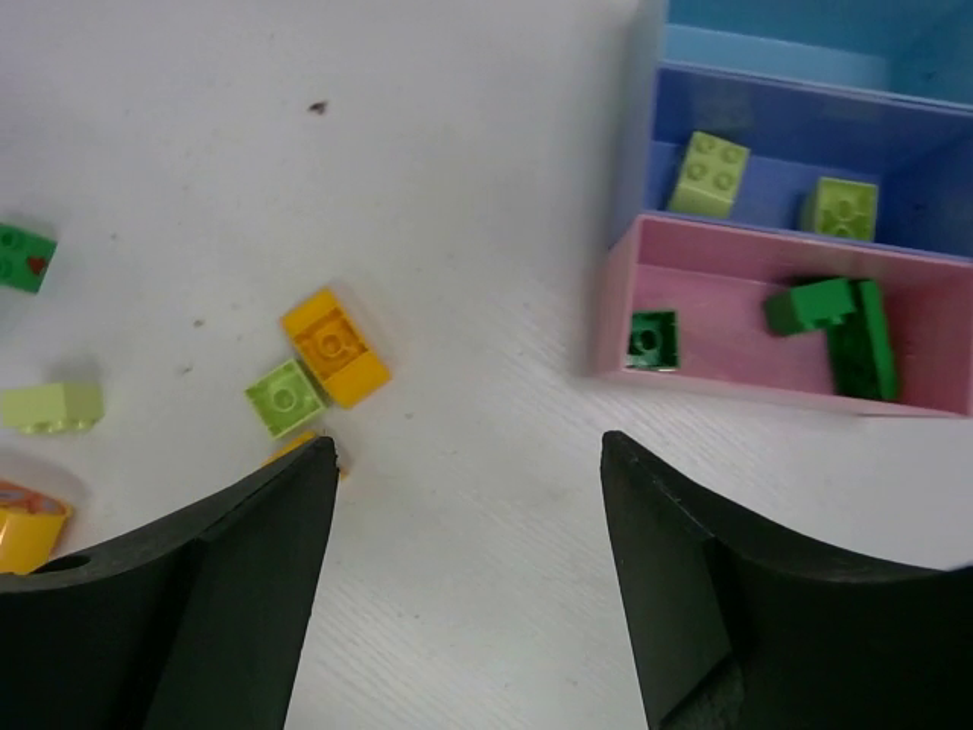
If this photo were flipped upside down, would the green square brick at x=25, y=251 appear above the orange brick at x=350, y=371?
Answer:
no
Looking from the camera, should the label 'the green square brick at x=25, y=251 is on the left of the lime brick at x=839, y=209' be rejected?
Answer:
no
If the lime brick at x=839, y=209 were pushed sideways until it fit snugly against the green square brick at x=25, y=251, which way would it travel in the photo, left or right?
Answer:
left
